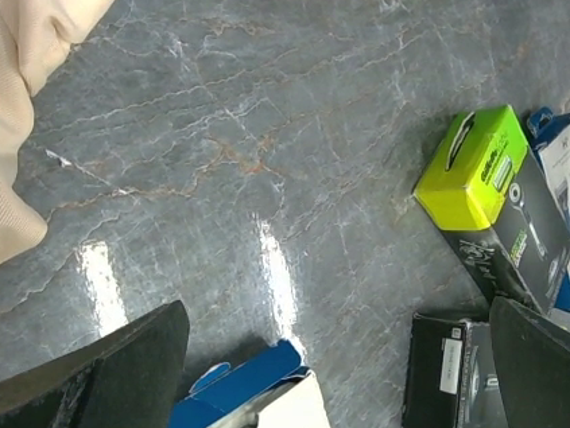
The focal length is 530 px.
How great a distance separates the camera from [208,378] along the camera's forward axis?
0.942ft

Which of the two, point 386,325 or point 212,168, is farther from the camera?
point 386,325

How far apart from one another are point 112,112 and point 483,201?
0.27 m

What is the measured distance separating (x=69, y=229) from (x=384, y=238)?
0.23 metres

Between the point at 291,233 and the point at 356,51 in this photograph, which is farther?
the point at 356,51

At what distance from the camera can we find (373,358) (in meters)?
0.40

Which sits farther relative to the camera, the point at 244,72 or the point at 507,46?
the point at 507,46

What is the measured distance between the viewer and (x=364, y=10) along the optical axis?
15.55 inches

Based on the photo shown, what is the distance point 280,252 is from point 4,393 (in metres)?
0.26

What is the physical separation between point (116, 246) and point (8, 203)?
0.233ft

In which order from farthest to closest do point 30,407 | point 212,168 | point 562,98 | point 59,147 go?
point 562,98, point 212,168, point 59,147, point 30,407

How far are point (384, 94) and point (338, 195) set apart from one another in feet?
0.31

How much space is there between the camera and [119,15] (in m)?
0.29

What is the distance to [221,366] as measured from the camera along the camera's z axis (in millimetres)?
290

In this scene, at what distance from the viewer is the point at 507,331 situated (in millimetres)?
125

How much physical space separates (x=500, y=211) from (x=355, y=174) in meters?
0.13

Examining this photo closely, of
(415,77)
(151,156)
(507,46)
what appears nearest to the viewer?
(151,156)

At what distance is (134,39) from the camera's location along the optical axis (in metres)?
0.29

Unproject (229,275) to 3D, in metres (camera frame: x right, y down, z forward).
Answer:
(-0.033, 0.037, 0.322)

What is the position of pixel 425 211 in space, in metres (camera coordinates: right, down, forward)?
(0.118, -0.002, 0.436)

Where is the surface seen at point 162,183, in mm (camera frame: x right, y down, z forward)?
(-66, -16, 298)

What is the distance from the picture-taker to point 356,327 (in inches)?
15.19

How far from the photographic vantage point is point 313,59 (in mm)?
364
